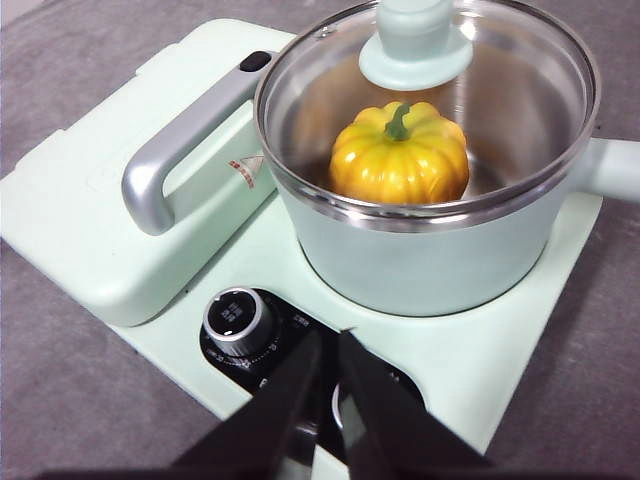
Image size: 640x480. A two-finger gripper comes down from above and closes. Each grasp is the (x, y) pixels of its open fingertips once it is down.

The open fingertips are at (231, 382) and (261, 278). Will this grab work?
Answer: No

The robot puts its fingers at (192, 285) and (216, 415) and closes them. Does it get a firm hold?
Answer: No

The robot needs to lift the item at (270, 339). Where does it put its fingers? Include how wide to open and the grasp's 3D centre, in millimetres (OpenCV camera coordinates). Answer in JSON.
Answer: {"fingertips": [[213, 285], [274, 374]], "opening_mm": 70, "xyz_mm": [-48, 49, 250]}

